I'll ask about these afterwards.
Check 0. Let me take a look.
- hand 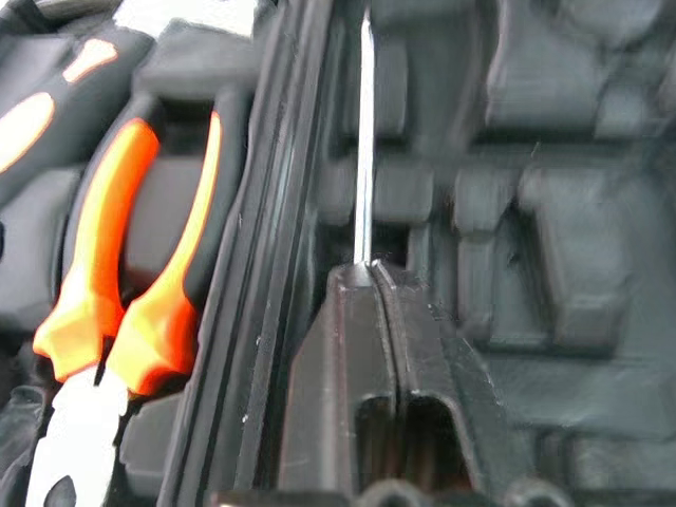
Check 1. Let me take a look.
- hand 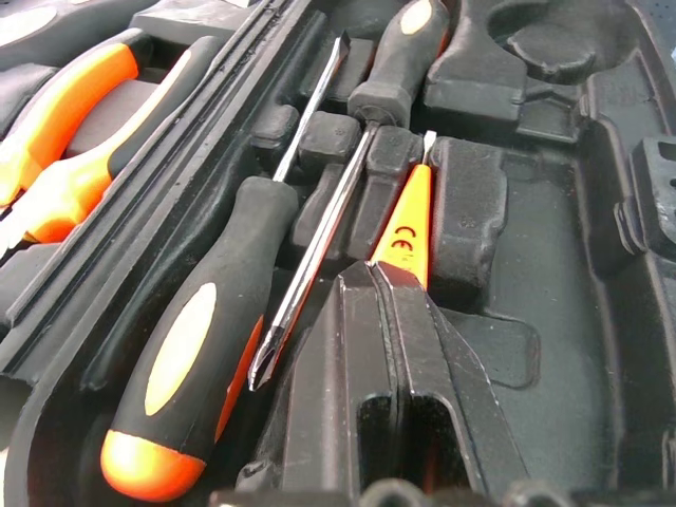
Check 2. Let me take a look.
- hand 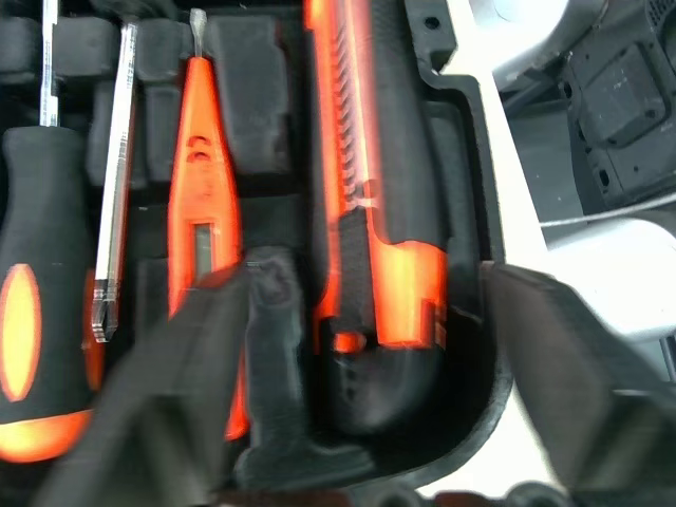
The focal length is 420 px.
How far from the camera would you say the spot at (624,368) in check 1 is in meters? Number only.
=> 0.10
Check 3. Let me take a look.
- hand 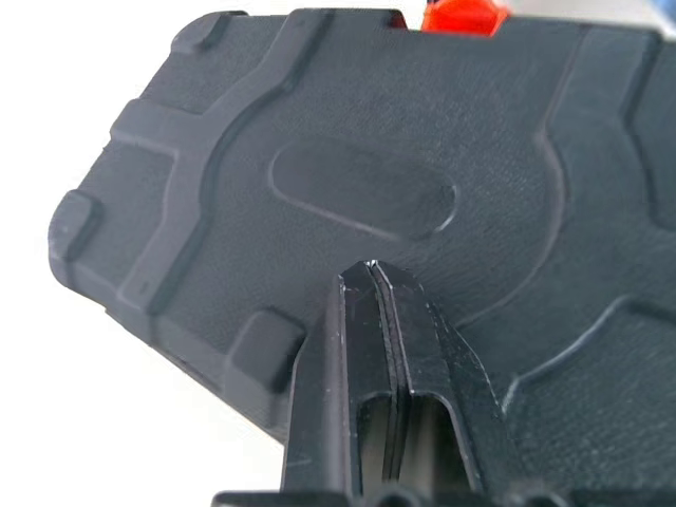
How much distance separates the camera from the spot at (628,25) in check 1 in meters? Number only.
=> 0.17
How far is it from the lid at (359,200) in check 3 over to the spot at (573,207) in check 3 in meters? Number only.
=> 0.05
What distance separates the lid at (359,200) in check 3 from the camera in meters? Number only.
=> 0.12
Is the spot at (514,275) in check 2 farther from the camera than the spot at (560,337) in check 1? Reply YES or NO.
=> NO
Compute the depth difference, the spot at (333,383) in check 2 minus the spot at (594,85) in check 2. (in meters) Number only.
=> -0.21
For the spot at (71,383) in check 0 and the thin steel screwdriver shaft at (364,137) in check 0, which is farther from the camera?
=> thin steel screwdriver shaft at (364,137) in check 0
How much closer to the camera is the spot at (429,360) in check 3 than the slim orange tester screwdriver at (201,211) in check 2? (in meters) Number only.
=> 0.04
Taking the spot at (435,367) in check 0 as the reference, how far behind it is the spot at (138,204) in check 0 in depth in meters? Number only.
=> 0.08
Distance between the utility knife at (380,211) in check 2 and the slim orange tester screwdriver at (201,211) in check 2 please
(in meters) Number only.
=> 0.05
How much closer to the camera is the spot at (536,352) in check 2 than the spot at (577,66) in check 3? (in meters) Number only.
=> 0.03
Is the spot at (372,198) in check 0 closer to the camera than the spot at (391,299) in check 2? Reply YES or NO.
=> NO
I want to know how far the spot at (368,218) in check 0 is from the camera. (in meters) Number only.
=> 0.12
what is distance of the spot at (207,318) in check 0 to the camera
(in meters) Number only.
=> 0.11
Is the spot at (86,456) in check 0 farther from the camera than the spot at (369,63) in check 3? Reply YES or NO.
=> NO
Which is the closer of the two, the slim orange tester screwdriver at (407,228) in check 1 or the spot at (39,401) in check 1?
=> spot at (39,401) in check 1
